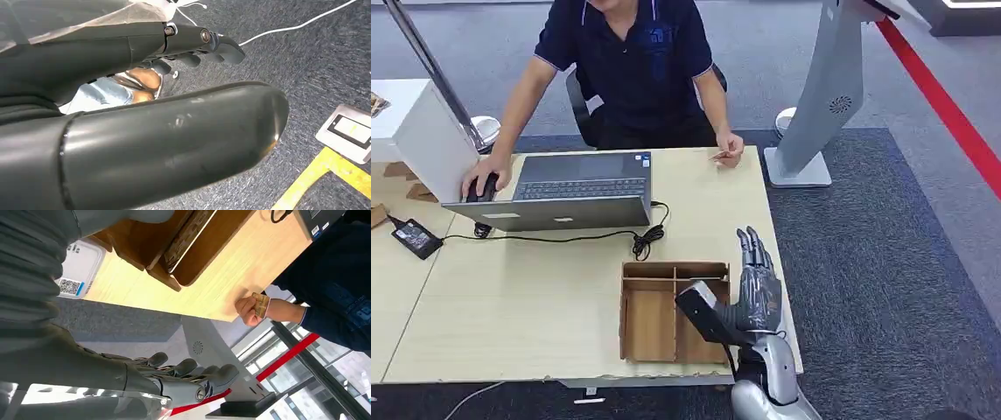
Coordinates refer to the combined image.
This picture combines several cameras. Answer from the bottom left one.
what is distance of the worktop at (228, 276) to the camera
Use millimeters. 418 mm
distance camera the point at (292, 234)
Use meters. 0.42 m
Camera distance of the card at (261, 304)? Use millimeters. 504 mm
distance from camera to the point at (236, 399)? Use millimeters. 1094 mm
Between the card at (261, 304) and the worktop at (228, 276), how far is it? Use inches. 6 in
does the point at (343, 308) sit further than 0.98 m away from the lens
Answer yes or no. no
